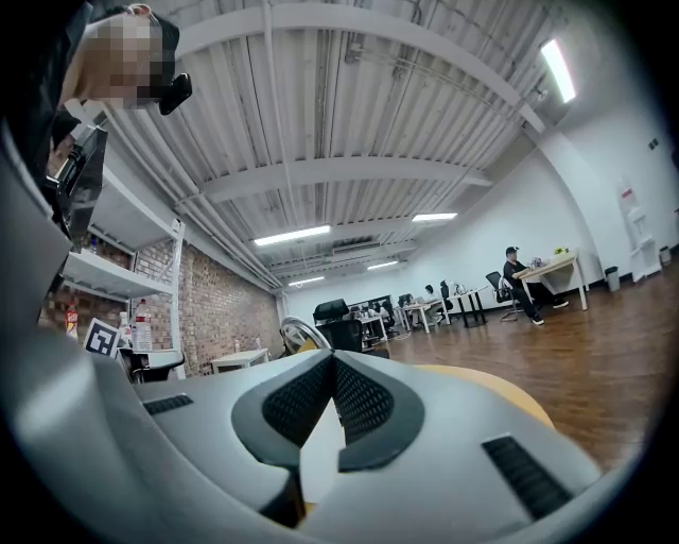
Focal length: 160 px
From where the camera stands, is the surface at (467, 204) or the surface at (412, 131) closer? the surface at (412, 131)
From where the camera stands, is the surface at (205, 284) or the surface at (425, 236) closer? the surface at (205, 284)
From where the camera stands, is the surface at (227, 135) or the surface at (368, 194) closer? the surface at (227, 135)
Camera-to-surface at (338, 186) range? roughly 2.34 meters
